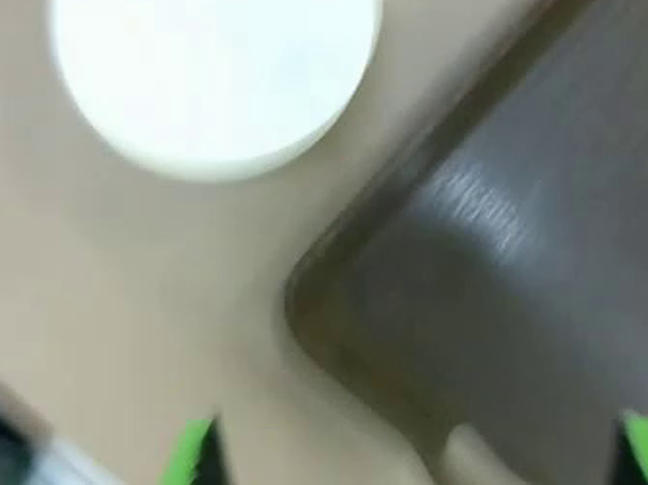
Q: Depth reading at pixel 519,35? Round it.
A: 27 cm.
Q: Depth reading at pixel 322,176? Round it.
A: 29 cm.
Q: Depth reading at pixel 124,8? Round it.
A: 23 cm.
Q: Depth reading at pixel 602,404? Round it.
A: 30 cm.
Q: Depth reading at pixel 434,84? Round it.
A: 28 cm.
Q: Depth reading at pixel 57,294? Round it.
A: 31 cm.
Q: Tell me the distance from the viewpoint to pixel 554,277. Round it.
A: 29 cm.
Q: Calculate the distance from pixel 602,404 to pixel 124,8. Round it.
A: 26 cm.
